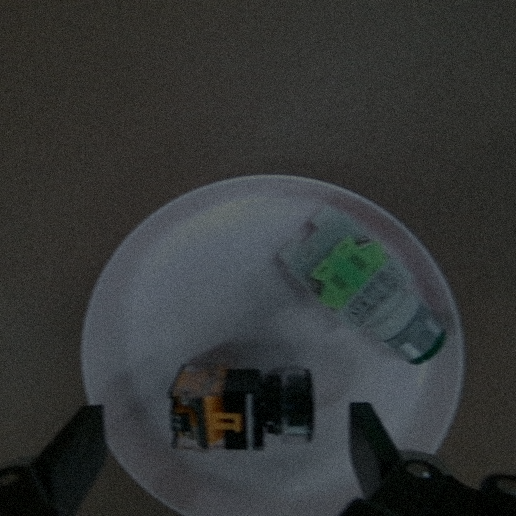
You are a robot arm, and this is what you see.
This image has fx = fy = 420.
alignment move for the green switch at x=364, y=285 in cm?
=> Right by 5.9 cm, up by 4.6 cm.
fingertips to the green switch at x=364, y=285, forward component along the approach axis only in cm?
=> About 2.2 cm.
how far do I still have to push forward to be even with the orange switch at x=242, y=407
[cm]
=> About 2.3 cm.
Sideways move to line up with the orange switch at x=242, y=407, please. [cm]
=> Right by 0.6 cm.
